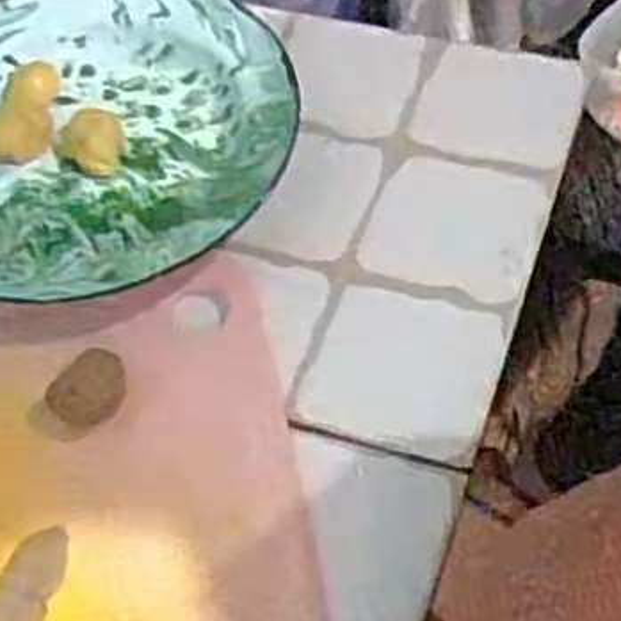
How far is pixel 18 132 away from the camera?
0.582 meters

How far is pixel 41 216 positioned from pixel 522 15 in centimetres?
43.0

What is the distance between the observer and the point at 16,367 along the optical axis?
505mm

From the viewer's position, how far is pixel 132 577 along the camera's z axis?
45.2 cm

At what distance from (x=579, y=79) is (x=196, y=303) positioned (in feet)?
0.757

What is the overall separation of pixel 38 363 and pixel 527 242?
0.232m

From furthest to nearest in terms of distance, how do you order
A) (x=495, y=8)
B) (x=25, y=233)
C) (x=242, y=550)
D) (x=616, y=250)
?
1. (x=495, y=8)
2. (x=616, y=250)
3. (x=25, y=233)
4. (x=242, y=550)

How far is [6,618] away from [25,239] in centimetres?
19.1

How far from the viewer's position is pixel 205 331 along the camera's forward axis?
1.686 ft

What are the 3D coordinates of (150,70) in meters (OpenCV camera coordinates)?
(-0.086, -0.129, 0.613)

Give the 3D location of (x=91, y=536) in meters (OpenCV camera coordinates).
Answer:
(-0.090, 0.093, 0.463)

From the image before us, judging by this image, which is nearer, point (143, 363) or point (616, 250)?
point (143, 363)

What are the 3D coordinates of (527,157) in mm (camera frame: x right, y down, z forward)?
(107, -76, 560)

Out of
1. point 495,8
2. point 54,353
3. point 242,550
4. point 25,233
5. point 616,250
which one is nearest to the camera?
point 242,550

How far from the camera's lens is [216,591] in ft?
1.465

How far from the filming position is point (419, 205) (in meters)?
0.550

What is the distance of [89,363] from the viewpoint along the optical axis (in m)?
0.493

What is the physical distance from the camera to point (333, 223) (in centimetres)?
54.8

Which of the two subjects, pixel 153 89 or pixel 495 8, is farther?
pixel 495 8

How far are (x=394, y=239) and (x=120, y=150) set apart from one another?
0.147 meters

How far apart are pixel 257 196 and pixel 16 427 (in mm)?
151

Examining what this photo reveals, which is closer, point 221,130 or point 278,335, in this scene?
point 278,335

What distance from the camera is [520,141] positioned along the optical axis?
56.6 cm
